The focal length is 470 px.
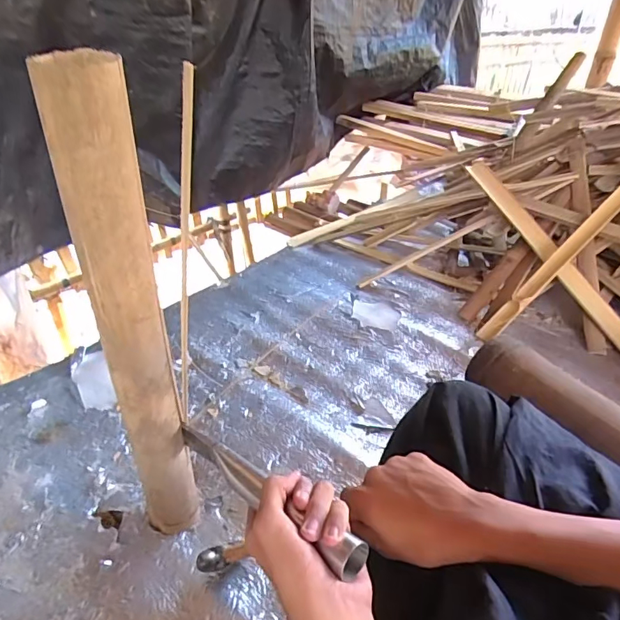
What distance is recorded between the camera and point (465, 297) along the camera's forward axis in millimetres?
996

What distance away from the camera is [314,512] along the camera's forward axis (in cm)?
37.1

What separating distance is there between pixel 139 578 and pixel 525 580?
16.04 inches

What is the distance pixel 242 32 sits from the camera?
1.23 metres

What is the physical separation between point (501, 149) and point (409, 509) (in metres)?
1.30

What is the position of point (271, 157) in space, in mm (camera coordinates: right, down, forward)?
(-124, -488, 1498)

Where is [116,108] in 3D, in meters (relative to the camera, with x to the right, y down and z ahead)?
(-0.129, -0.134, 0.312)

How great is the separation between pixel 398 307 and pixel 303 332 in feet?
0.70

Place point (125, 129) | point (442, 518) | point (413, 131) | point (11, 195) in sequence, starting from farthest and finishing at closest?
point (413, 131), point (11, 195), point (442, 518), point (125, 129)

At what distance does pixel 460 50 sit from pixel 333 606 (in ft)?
7.42

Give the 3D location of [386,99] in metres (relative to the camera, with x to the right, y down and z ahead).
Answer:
(0.312, -0.857, 1.900)

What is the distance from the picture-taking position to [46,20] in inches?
33.70

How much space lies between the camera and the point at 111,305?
1.281 ft

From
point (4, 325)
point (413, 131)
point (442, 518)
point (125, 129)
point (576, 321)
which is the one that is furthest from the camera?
point (413, 131)

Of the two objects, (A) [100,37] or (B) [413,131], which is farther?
(B) [413,131]

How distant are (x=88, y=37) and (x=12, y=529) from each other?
0.96m

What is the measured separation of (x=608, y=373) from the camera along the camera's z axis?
805mm

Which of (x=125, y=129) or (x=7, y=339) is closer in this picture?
(x=125, y=129)

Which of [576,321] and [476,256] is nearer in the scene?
[576,321]

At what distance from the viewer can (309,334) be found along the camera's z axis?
0.90 metres

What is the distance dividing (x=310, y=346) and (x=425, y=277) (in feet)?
1.16

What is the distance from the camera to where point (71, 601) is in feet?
1.66

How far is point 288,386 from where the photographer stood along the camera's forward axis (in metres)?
0.79
